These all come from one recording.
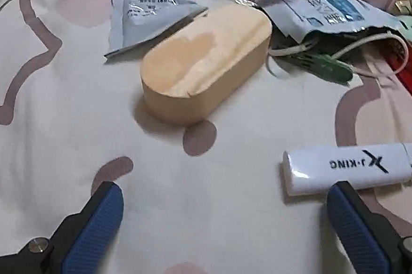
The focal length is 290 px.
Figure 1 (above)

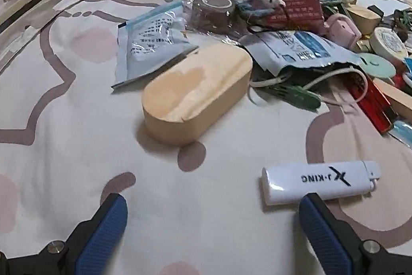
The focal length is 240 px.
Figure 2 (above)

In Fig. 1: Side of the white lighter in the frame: right.
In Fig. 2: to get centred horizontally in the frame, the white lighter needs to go left.
